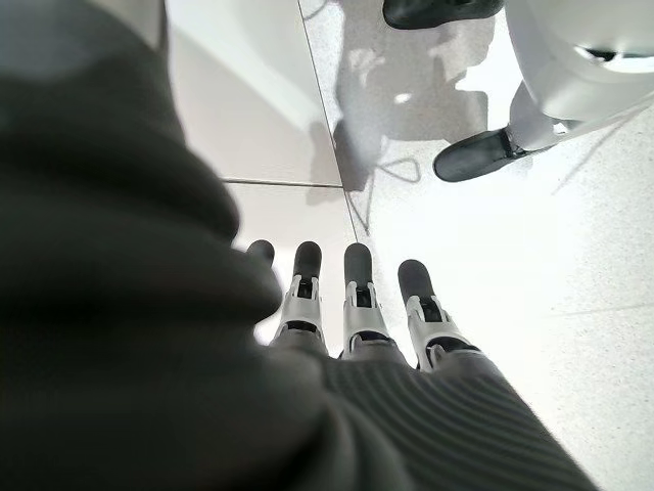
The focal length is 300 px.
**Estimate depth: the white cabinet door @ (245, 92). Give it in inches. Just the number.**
11.4

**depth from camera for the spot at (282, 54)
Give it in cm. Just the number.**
39.1

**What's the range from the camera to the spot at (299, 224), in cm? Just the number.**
32.7

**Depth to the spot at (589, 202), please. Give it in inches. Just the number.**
17.7

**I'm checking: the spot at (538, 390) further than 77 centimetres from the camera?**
No.

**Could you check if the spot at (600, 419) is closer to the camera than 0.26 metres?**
No.

